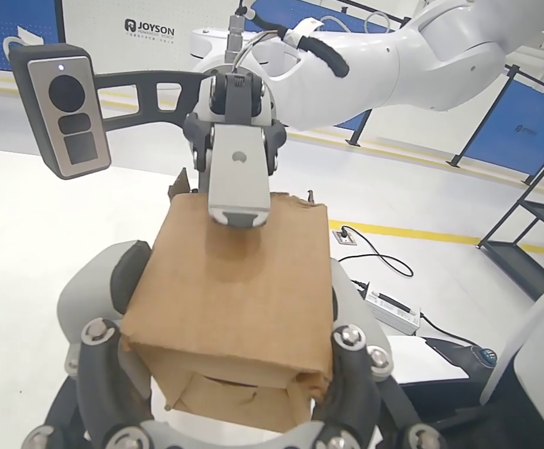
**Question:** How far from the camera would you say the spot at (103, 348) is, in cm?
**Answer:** about 7.1 cm

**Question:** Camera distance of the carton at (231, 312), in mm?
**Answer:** about 87 mm

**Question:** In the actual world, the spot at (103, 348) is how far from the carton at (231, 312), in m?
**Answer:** about 0.040 m

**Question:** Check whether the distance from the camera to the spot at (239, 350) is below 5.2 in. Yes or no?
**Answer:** yes

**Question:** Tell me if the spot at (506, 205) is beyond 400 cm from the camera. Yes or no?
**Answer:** no

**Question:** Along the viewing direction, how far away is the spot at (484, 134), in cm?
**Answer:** about 354.5 cm

